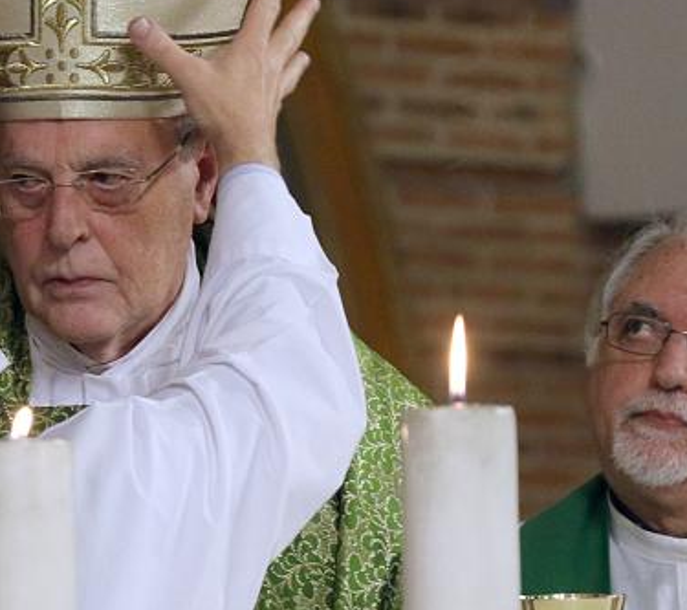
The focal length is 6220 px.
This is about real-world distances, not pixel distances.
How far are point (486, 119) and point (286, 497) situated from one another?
42.7ft

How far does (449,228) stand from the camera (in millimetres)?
17895

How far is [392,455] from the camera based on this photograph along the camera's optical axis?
6885mm

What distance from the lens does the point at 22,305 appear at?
22.8ft

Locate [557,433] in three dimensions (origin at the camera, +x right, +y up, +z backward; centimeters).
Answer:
(62, -37, -1793)

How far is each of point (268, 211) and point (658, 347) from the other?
3.15 meters

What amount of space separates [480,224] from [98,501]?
13.3 meters

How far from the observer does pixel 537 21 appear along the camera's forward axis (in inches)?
716

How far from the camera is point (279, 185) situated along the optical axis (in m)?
5.35

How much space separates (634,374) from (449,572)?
4979mm

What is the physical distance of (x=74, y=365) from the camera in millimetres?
6888

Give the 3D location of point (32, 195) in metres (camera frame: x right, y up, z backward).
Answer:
(-0.34, 0.12, -6.75)

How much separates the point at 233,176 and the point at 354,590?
1.31 meters

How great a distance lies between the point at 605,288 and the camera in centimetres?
866

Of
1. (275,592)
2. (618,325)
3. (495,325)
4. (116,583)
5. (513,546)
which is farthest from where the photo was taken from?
(495,325)

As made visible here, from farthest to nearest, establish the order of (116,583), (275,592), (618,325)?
(618,325) > (275,592) > (116,583)

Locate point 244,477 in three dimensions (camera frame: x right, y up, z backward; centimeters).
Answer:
(-8, -14, -492)

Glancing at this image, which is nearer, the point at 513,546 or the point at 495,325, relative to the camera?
the point at 513,546

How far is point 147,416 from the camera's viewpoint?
480 cm

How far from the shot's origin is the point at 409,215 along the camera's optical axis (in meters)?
17.7

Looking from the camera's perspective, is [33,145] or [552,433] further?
[552,433]

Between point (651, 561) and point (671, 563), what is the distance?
31 millimetres
